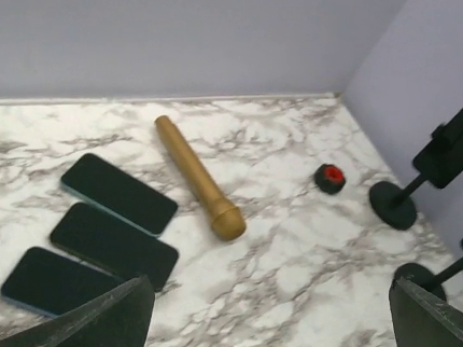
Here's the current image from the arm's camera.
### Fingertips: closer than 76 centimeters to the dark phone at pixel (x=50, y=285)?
Yes.

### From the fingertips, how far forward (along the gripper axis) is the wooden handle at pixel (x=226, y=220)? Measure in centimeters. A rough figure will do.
31 centimeters.

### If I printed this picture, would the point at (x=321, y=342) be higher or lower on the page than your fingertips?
Lower.

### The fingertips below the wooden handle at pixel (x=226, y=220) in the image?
Yes.

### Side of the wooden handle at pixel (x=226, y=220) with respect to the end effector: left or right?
Left.

